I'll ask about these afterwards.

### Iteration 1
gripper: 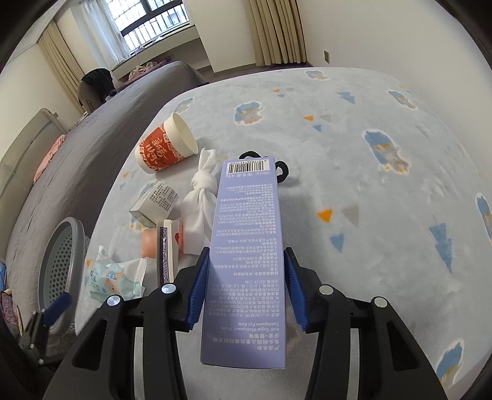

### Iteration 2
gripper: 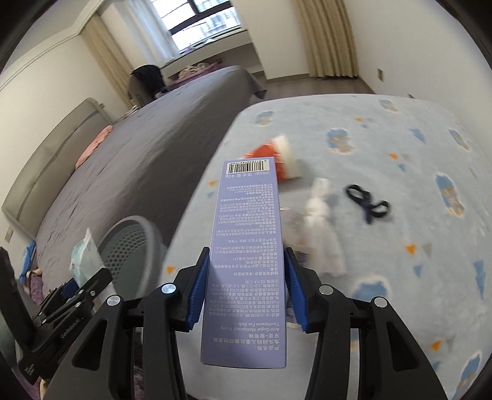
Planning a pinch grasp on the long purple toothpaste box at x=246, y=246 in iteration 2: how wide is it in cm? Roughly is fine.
4 centimeters
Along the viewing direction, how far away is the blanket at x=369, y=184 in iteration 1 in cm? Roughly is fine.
18 centimeters
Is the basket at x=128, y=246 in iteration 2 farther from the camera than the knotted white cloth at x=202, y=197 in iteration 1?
Yes
